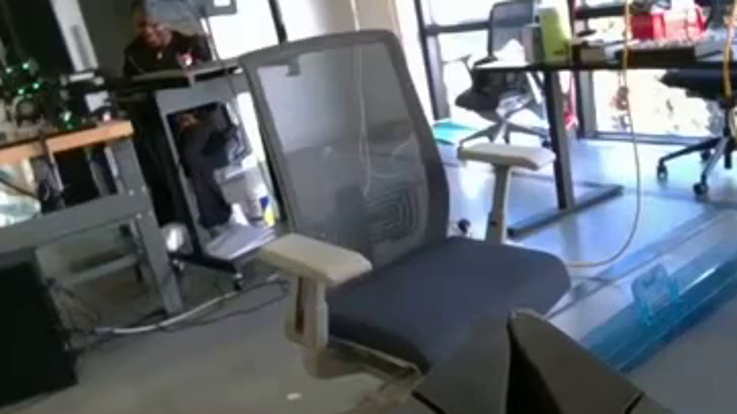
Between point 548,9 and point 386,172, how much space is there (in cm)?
228.9

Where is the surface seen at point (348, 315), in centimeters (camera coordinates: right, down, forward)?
(-4.0, 23.5, 144.1)

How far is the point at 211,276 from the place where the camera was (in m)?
3.018

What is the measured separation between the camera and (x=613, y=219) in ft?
10.764

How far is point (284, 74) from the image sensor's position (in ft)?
4.377

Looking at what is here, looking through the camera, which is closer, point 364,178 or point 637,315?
point 637,315

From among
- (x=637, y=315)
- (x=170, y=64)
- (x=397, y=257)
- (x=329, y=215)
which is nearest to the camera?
(x=637, y=315)

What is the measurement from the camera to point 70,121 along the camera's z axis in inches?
76.73

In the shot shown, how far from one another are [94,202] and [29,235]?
0.696 feet

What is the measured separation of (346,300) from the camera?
4.964 ft

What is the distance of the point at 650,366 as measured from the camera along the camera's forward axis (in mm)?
392

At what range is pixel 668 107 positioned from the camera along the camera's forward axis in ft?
11.291

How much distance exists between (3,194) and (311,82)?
146.7 cm

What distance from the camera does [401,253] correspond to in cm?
153.5

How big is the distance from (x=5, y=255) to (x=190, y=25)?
1.032m

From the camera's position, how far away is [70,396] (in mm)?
2282

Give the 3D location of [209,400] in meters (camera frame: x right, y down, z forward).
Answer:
(-0.476, 0.589, 2.051)

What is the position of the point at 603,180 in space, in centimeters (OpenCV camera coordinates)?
(136.8, -15.5, 372.1)

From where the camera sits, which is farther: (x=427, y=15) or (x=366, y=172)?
(x=427, y=15)

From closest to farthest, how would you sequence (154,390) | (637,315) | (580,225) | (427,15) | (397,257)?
1. (637,315)
2. (397,257)
3. (154,390)
4. (580,225)
5. (427,15)

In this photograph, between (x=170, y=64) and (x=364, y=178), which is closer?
(x=364, y=178)

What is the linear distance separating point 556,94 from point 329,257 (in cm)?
252.0

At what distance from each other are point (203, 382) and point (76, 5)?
185.3 cm
